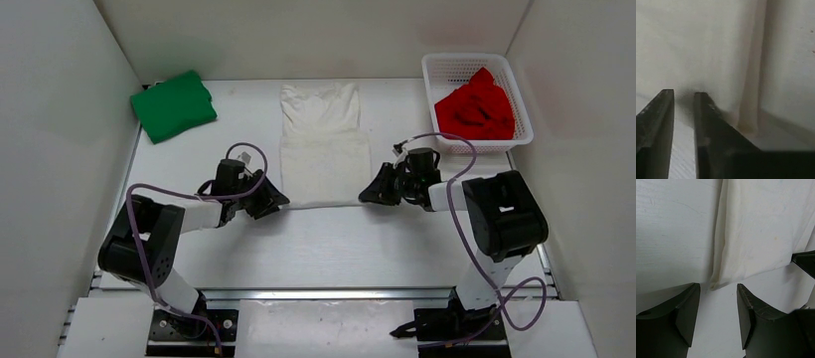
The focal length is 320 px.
- nearer item, the spot at column 692, row 160 vs the spot at column 769, row 140: the spot at column 769, row 140
- farther one between the spot at column 812, row 77 and the spot at column 640, row 162: the spot at column 812, row 77
- depth order the spot at column 806, row 45 vs the spot at column 658, row 82 - farther: the spot at column 658, row 82
